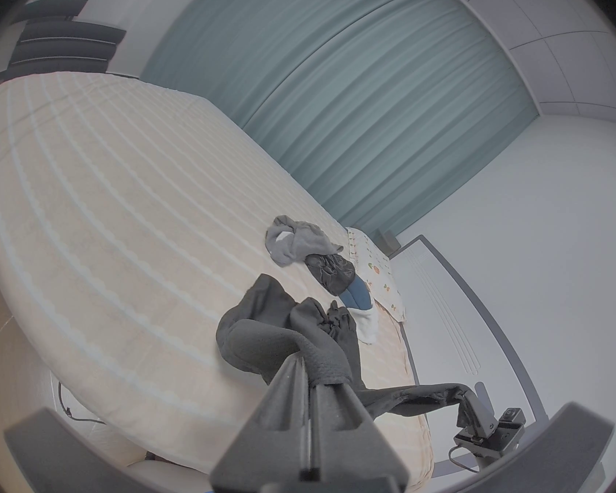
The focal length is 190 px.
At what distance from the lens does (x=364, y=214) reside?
172.2cm

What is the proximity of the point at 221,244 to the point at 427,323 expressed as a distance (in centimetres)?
101.7

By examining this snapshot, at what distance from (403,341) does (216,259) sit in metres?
0.961

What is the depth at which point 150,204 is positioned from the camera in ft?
1.059

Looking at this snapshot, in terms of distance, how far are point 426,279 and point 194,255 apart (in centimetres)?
122.7

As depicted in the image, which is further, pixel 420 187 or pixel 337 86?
pixel 420 187

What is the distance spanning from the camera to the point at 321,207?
1398mm

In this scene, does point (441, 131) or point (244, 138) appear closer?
point (244, 138)

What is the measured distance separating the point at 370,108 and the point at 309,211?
3.456 feet

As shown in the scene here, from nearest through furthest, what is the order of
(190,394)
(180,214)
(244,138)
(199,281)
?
(190,394), (199,281), (180,214), (244,138)

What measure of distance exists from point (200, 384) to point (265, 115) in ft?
5.883

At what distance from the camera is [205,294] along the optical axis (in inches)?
12.20

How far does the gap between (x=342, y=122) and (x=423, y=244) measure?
1.165m

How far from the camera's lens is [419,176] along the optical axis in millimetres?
1491

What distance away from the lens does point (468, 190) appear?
52.22 inches

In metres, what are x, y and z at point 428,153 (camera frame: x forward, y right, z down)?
(1.386, 1.036, -0.823)

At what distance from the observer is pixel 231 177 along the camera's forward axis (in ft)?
2.156

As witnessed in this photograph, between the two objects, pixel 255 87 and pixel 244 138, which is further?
pixel 255 87

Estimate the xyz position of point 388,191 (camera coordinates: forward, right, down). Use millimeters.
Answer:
(1596, 715, -500)

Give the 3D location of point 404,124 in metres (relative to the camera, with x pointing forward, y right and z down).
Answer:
(1.312, 0.789, -1.013)

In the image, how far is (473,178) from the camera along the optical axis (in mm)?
1361

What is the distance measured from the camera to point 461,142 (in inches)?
50.46

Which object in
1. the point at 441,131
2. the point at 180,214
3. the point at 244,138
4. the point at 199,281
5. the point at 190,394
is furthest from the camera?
the point at 441,131
